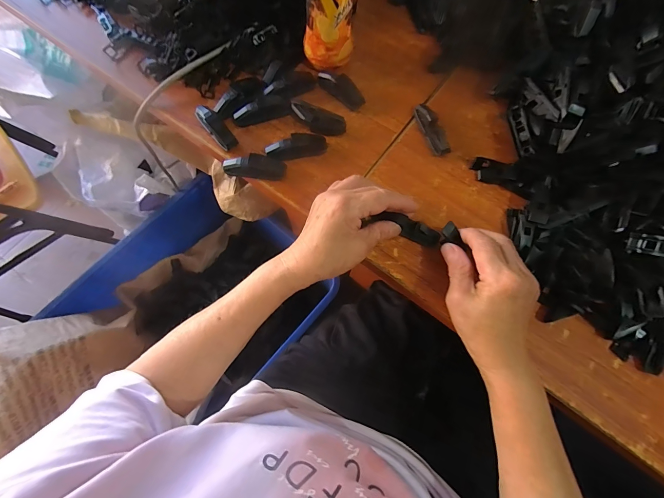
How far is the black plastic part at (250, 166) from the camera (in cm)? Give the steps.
Opposite edges: (223, 162), (286, 169)
Actual size ≈ 7.5 cm
Apparent size = √((286 - 223)² + (169 - 162)²) = 63 px
Focal length ≈ 320 px
Distance from the camera = focal length × actual size / apparent size = 320 × 7.5 / 63 = 38.1 cm
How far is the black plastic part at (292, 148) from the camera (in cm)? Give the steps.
Opposite edges: (265, 151), (326, 141)
Actual size ≈ 7.6 cm
Apparent size = √((326 - 265)² + (151 - 141)²) = 62 px
Distance from the camera = focal length × actual size / apparent size = 320 × 7.6 / 62 = 39.2 cm
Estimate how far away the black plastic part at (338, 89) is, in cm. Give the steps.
Opposite edges: (320, 72), (363, 104)
Actual size ≈ 7.1 cm
Apparent size = √((363 - 320)² + (104 - 72)²) = 54 px
Distance from the camera = focal length × actual size / apparent size = 320 × 7.1 / 54 = 42.1 cm
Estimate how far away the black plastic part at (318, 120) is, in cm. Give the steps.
Opposite edges: (291, 109), (346, 130)
Actual size ≈ 7.3 cm
Apparent size = √((346 - 291)² + (130 - 109)²) = 59 px
Distance from the camera = focal length × actual size / apparent size = 320 × 7.3 / 59 = 39.6 cm
